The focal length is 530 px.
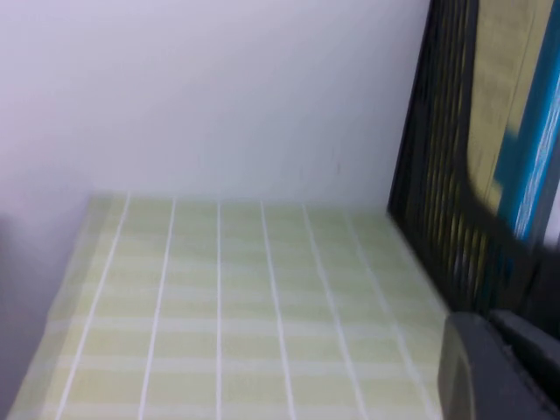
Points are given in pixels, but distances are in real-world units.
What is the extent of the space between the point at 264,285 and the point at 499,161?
0.221 m

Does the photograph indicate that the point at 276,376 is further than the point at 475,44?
No

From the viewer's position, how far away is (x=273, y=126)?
0.587 metres

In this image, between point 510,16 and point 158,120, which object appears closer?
point 510,16

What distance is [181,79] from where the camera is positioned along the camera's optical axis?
550mm

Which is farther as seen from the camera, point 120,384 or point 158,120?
point 158,120

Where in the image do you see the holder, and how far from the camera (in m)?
(437, 192), 0.518 m

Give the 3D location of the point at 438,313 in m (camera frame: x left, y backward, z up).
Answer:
(-0.140, -0.476, -0.087)

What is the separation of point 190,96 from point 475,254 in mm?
322

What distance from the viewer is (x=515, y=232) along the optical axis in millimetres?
398

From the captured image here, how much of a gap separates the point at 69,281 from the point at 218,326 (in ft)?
0.450

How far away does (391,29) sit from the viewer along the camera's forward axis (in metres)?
0.546

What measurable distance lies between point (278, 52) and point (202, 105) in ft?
0.318

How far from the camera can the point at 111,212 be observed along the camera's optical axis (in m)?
0.563

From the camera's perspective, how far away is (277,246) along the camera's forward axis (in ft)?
1.777

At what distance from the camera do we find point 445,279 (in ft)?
1.628

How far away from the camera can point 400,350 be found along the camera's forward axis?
425 millimetres

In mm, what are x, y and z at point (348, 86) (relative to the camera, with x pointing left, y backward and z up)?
(-73, -573, 139)
